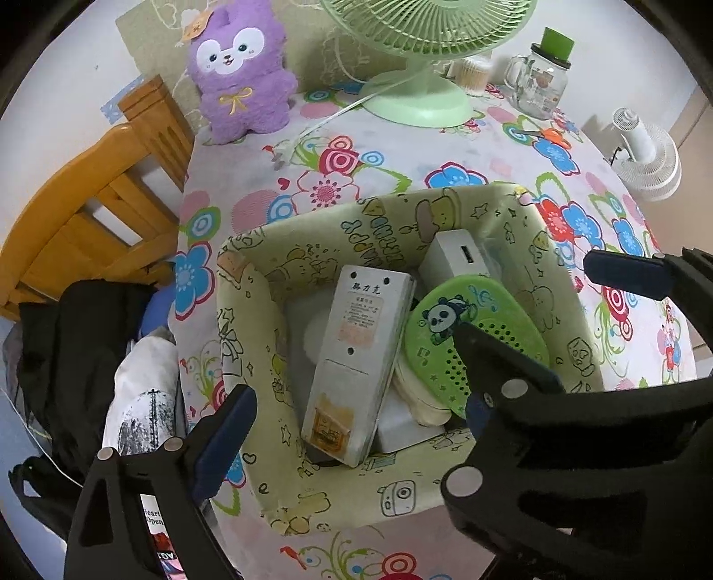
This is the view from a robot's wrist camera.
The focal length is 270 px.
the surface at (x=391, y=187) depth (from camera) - 265mm
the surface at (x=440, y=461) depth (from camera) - 124mm
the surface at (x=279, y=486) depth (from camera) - 113mm
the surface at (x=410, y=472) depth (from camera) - 123mm
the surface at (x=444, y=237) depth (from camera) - 166mm
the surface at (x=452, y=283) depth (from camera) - 147mm
